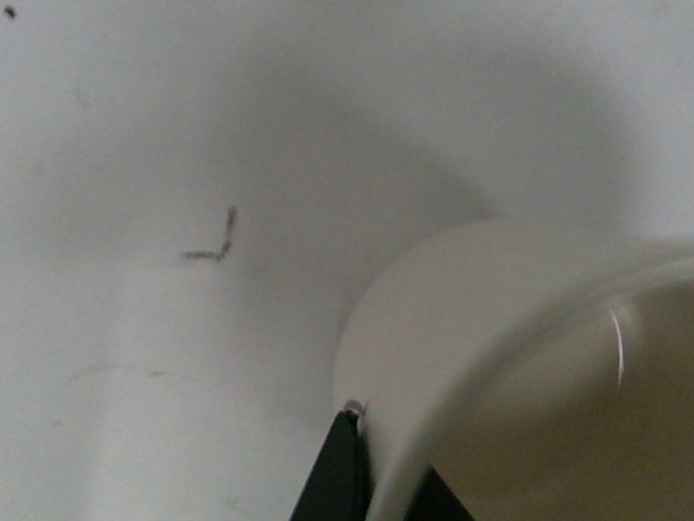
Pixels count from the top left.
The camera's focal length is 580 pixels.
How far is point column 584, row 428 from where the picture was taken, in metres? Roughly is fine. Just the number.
0.17
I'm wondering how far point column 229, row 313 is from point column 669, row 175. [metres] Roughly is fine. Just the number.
0.14
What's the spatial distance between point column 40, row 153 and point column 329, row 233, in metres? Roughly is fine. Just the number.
0.08
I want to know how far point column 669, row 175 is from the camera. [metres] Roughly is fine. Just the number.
0.18
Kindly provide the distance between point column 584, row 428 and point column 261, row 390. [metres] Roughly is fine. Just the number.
0.09
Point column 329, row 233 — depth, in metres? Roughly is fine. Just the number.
0.16
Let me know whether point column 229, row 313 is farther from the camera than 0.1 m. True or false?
true
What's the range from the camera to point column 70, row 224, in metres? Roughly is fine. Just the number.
0.15
